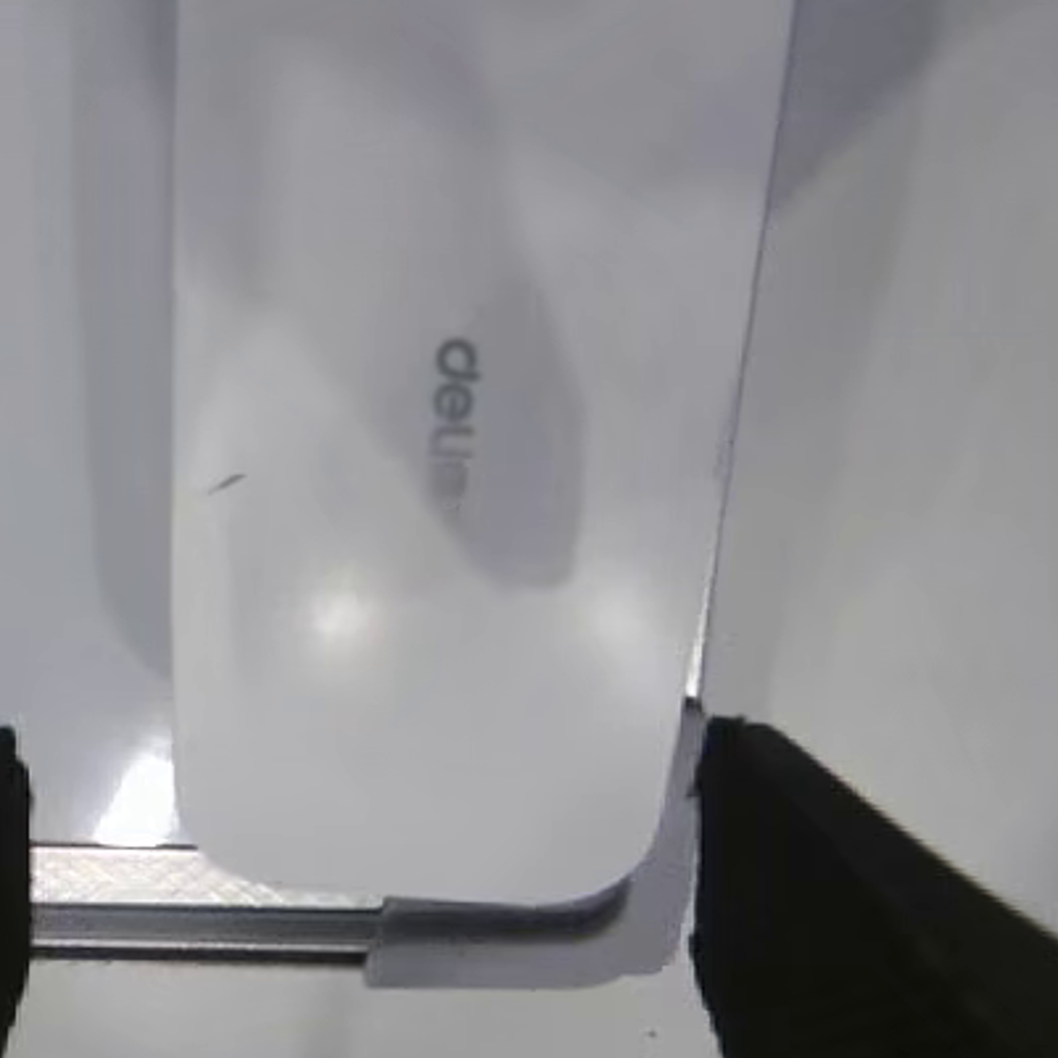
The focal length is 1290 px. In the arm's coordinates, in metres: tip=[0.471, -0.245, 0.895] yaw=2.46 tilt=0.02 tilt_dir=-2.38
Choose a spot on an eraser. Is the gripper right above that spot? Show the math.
Eraser: pixel (457, 428)
Going straight down, the gripper lands at: (353, 615)
Gap right in the image ~ 0.012 m
Gap up in the image ~ 0.024 m
Image right, in the arm's axes = (cos(yaw), sin(yaw)) = (cos(2.46), sin(2.46)) = (-0.777, 0.630)
Image up, in the arm's axes = (-sin(yaw), cos(yaw)) = (-0.630, -0.777)
Move = gap right * image right + gap up * image up = 0.012 * (-0.777, 0.630) + 0.024 * (-0.630, -0.777) = (-0.024, -0.011) m
New position = tip + move = (0.471, -0.245) + (-0.024, -0.011) = (0.447, -0.256) m
Length of the move = sqrt((-0.024)**2 + (-0.011)**2) = 0.026 m
Lined up (within 0.02 m)? 0.026 >= 0.02, so no
